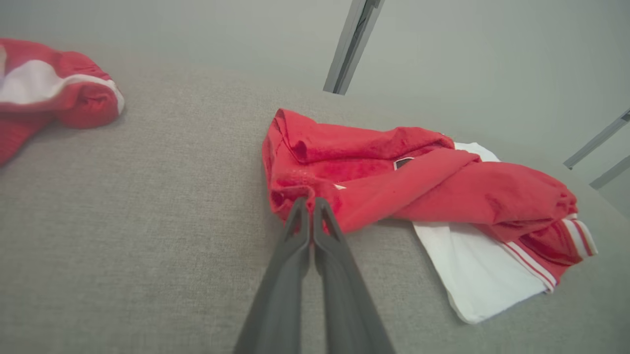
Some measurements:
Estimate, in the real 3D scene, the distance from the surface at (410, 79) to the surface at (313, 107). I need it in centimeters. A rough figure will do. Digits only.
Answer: 49
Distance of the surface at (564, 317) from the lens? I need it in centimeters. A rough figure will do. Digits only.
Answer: 20
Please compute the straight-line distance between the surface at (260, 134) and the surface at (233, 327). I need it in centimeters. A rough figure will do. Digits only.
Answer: 17
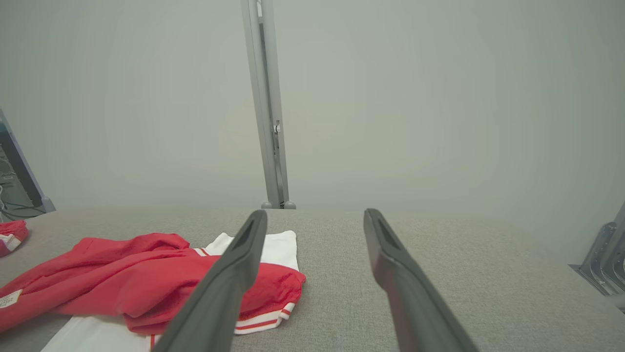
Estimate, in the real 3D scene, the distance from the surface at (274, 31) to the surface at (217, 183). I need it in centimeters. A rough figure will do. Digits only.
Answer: 47
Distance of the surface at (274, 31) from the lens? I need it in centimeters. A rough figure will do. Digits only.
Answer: 60
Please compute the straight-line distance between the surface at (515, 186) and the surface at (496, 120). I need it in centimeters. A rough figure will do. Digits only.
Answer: 20
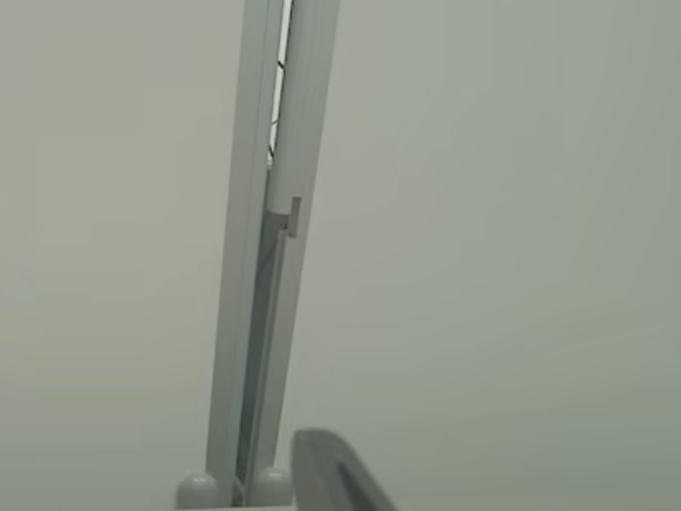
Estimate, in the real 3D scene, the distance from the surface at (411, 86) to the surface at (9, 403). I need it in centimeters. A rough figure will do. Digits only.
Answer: 43
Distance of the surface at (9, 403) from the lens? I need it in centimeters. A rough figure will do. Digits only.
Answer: 65
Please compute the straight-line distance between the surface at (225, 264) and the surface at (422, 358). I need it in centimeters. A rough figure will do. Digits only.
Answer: 21
